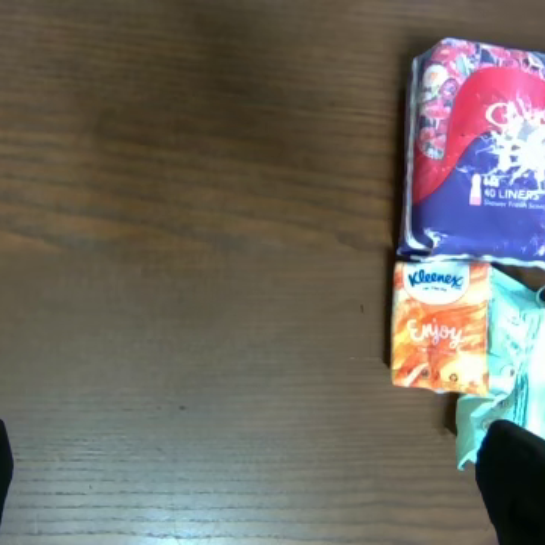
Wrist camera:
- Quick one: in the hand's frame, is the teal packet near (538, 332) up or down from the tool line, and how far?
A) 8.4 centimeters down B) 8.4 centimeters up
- A)
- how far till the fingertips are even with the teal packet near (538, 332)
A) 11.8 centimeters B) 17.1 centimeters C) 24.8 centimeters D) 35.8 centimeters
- B)
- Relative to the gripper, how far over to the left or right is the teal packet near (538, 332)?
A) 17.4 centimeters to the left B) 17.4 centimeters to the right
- B)
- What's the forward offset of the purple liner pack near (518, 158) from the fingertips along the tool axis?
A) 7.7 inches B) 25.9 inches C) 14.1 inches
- A)
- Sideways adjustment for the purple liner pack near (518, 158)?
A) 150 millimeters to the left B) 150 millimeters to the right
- B)
